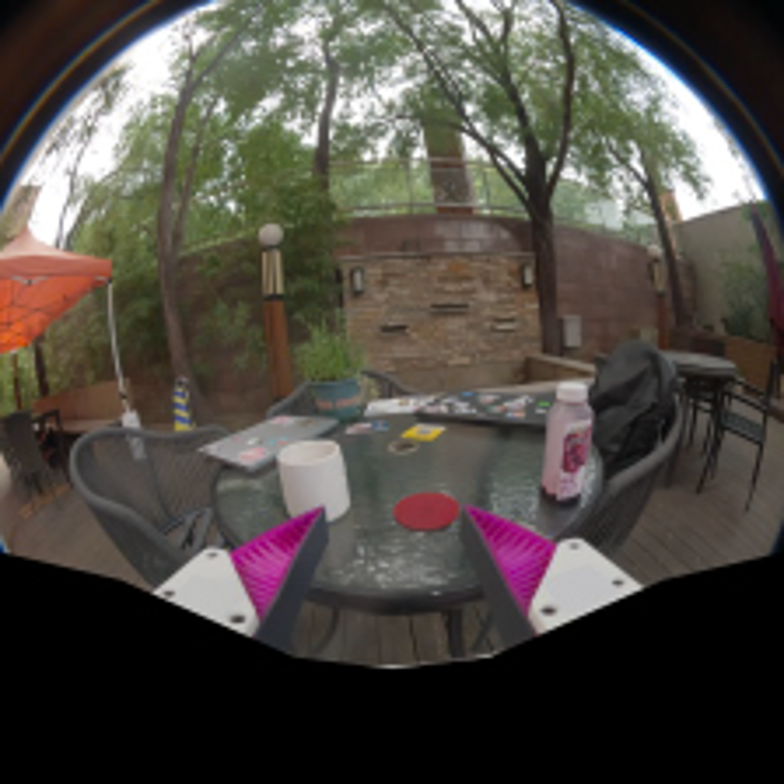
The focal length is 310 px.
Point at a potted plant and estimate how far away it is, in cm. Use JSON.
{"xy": [327, 362], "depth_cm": 83.3}
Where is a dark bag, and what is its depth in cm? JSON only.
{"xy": [631, 397], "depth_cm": 60.8}
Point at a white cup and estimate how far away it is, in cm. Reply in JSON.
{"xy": [313, 474], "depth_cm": 36.4}
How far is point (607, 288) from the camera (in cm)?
365.5
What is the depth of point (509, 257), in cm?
349.8
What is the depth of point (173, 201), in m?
2.240
